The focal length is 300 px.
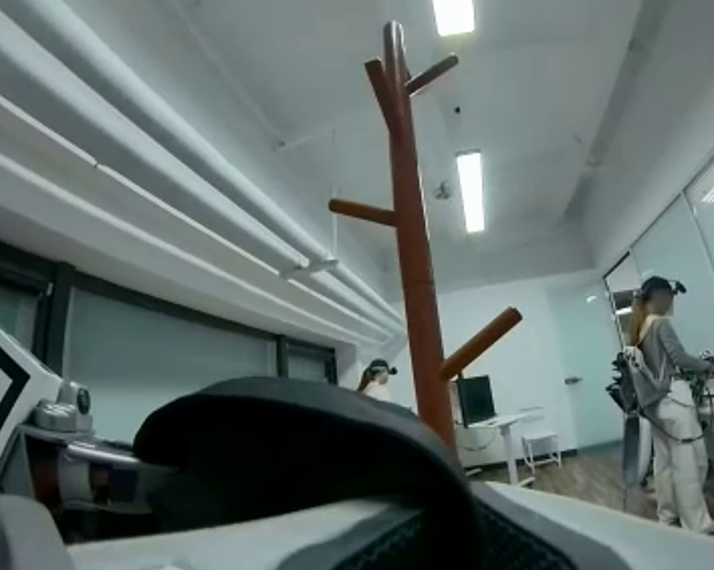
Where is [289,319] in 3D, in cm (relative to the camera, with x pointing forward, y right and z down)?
(249.4, -54.3, 26.3)

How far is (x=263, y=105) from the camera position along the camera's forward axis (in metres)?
2.435

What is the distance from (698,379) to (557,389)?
2566mm

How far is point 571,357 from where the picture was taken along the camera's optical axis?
3.292 m

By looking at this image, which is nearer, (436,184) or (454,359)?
(454,359)

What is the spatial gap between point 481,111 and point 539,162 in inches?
43.39

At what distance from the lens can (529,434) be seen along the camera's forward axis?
3198 mm

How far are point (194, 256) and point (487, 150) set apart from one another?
9.335ft

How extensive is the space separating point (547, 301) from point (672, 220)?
6.900ft

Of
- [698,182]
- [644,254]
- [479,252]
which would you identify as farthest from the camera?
[479,252]

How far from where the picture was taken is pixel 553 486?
2.225 m

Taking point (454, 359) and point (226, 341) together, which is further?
point (226, 341)

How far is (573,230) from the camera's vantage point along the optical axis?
3.897 meters

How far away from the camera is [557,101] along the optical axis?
91.03 inches

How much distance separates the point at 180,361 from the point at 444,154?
290.8 cm

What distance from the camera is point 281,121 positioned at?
102.39 inches

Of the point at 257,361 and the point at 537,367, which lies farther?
the point at 537,367

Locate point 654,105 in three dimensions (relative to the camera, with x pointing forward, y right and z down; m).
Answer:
(1.761, 2.487, -1.833)

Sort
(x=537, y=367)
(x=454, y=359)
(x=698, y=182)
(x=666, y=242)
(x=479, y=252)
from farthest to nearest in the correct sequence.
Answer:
(x=479, y=252) > (x=537, y=367) > (x=666, y=242) > (x=698, y=182) > (x=454, y=359)

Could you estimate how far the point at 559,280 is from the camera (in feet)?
12.251

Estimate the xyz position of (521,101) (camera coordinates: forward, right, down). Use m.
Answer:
(2.385, 1.380, -1.778)

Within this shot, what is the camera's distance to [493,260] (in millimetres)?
4264

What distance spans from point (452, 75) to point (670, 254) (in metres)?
2.575
